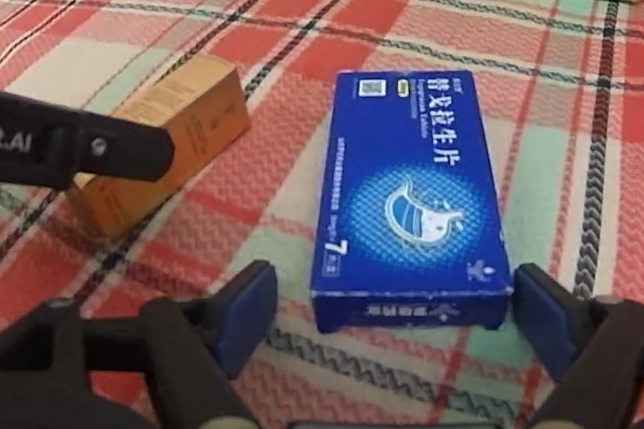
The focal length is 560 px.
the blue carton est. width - 0.050 metres.
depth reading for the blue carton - 0.149 metres.
